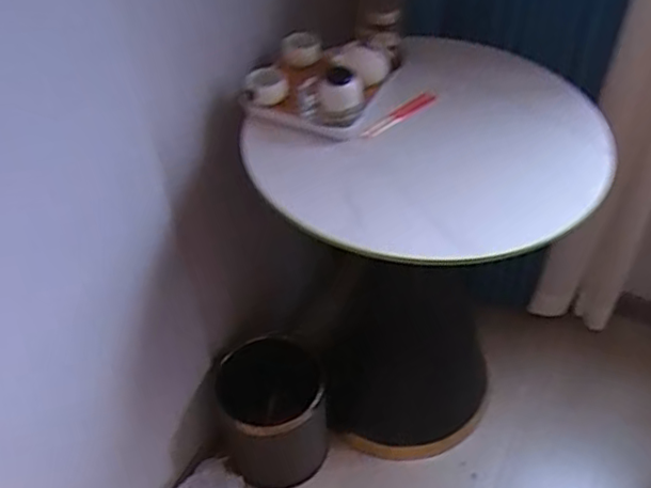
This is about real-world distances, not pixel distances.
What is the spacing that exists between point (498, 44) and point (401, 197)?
0.32m

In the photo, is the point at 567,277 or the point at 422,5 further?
the point at 567,277

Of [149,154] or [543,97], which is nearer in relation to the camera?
[149,154]

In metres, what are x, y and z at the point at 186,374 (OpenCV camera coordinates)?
(-0.277, 0.261, 1.302)

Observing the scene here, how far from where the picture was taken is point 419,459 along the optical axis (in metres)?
1.40

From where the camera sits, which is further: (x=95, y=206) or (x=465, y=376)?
(x=465, y=376)

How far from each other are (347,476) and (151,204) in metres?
0.79

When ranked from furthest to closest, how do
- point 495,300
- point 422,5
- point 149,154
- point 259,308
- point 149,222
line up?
point 495,300 > point 259,308 > point 422,5 > point 149,222 > point 149,154

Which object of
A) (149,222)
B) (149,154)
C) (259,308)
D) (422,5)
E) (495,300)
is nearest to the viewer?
(149,154)

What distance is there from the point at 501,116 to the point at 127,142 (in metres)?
0.57

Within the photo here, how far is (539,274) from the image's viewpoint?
4.707 feet

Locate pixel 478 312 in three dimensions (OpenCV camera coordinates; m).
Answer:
(0.346, 0.154, 1.437)

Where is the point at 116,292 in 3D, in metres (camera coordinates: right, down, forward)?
(-0.335, 0.079, 1.067)

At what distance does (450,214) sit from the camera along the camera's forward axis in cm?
105.9

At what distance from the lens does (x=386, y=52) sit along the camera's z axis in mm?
1041

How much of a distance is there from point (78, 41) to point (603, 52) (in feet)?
2.68

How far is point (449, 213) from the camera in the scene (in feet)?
3.47

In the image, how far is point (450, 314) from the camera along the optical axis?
4.672 feet

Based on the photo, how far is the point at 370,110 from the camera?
1.03 meters

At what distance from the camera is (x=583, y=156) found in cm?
103.5

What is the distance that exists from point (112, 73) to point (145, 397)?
0.82 m

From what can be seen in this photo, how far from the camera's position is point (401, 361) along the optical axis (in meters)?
1.43

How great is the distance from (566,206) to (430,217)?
240 millimetres
